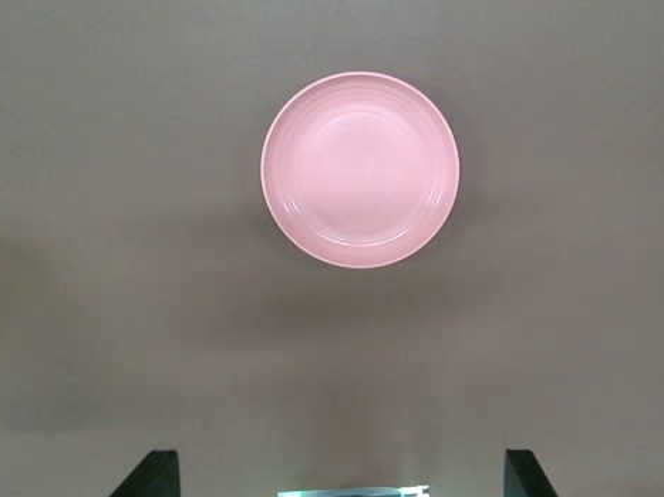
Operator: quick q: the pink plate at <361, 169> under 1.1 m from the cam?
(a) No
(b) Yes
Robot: (b)
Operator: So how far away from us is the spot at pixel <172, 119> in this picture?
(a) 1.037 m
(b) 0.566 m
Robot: (b)
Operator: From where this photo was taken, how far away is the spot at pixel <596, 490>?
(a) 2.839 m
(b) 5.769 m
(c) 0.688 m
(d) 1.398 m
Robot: (c)
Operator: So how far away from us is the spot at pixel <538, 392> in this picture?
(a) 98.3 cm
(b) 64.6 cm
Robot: (b)
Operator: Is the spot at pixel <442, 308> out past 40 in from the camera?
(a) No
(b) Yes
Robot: (a)
